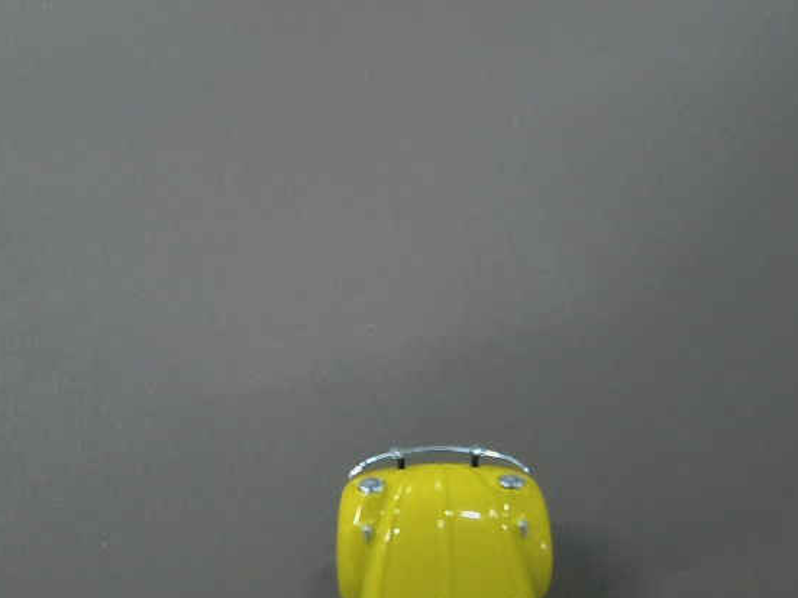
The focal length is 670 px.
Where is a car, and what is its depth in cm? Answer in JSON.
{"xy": [443, 543], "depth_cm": 13.1}
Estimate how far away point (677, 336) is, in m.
0.219
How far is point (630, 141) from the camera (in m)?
0.249
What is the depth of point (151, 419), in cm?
20.4
